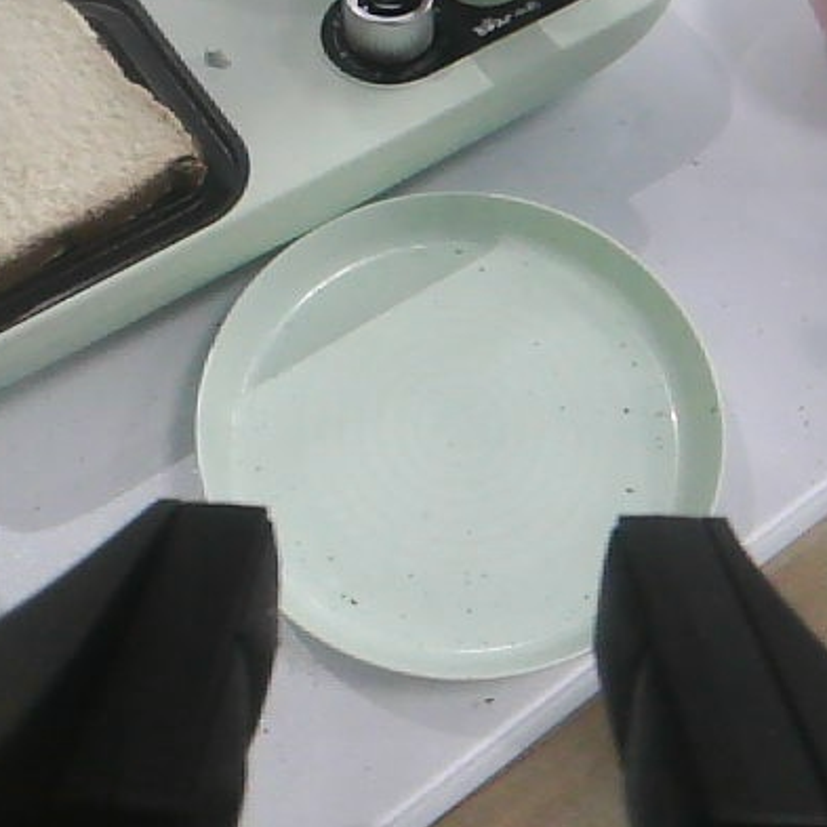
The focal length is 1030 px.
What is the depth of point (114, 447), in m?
0.37
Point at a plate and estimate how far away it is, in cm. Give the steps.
Position in the image: (451, 384)
Edges: (288, 615), (614, 244)
Span in the image = √((614 − 288)² + (615 − 244)²) = 494 px
Actual span ≈ 18.2 cm
Depth = focal length × actual span ÷ span in the image = 1030 × 18.2 ÷ 494 = 37.9 cm
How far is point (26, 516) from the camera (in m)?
0.36
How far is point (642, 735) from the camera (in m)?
0.09
